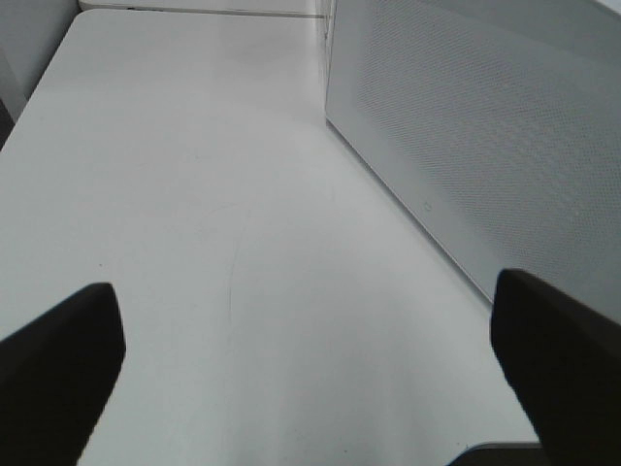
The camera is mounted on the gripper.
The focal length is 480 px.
1. How far is the surface at 514,399 to the surface at 311,116? No need to be exact.
The 3D distance between the surface at 514,399 and the surface at 311,116 comes to 0.35 meters.
2. Say the depth of the surface at 219,408. No need to be exact.
By my estimate, the surface at 219,408 is 0.34 meters from the camera.
3. Of the surface at 424,341 and the surface at 38,19, which sits deeper in the scene?
Ranking the surface at 424,341 and the surface at 38,19 by depth, the farther comes out as the surface at 38,19.
4. Which one is closer up, the surface at 584,83 or the surface at 256,352?
In the depth comparison of the surface at 584,83 and the surface at 256,352, the closer one is the surface at 584,83.
5. Could you figure out which of the surface at 514,399 and the surface at 311,116 is farther away?
Comparing how far the surface at 514,399 and the surface at 311,116 are from the camera, the farther is the surface at 311,116.
6. In three-dimensional space, how far apart are the surface at 424,341 and the surface at 584,83? No need to be exact.
A straight line from the surface at 424,341 to the surface at 584,83 would be 0.22 meters long.
7. Find the distance between the surface at 219,408 and the surface at 38,19. No need to be exact.
The estimated distance from the surface at 38,19 to the surface at 219,408 is 0.51 meters.
